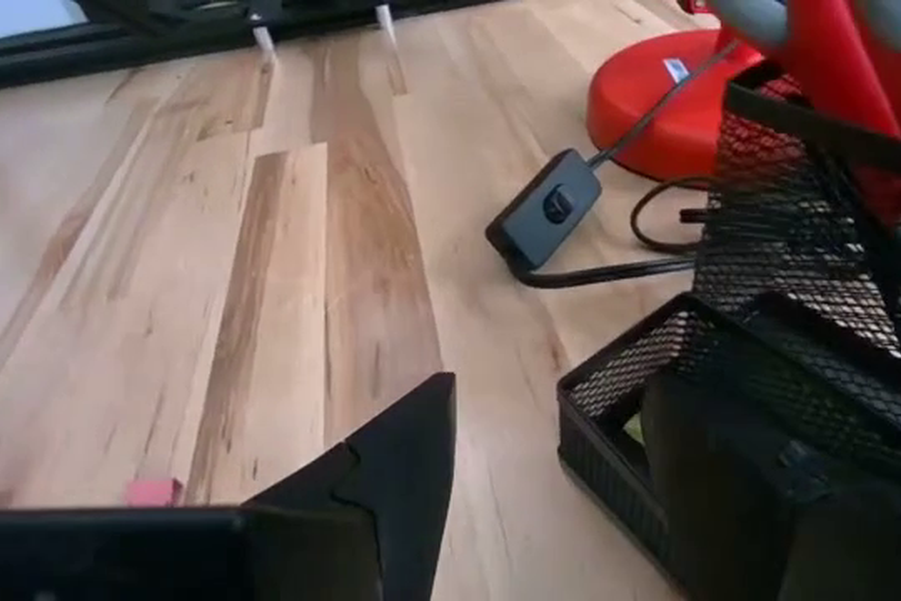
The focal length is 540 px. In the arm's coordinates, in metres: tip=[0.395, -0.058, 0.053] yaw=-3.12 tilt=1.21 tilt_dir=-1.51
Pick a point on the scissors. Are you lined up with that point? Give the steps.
Scissors: pixel (895, 67)
Where the gripper would land if lowered straight down: (564, 536)
Gap right in the picture ≈ 0.057 m
Gap up in the picture ≈ 0.021 m
Picture right, in the arm's axes = (cos(yaw), sin(yaw)) = (cos(-3.12), sin(-3.12)) = (-1.000, -0.022)
Picture up, in the arm's axes = (-sin(yaw), cos(yaw)) = (0.022, -1.000)
Move = gap right × picture right + gap up × picture up = 0.057 × (-1.000, -0.022) + 0.021 × (0.022, -1.000) = (-0.057, -0.022) m
Goal = tip + move = (0.395, -0.058) + (-0.057, -0.022) = (0.338, -0.080) m
Distance to move = √((-0.057)² + (-0.022)²) = 0.061 m
Lined up (within 0.02 m)? 0.061 ≥ 0.02, so no
